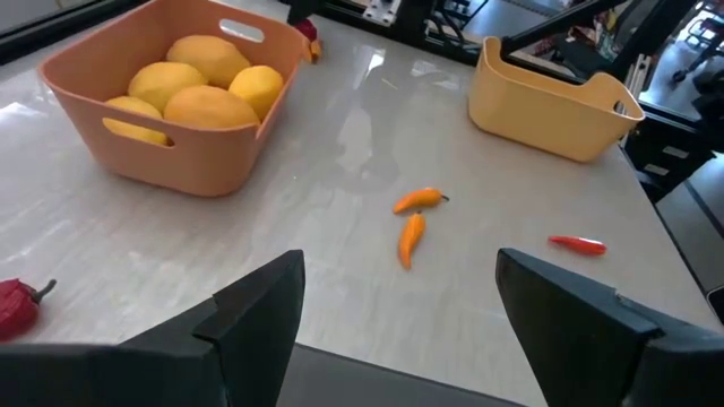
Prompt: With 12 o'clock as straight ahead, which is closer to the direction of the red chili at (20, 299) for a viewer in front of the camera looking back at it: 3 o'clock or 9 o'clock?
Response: 3 o'clock

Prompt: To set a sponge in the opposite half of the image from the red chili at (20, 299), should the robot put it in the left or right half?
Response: right

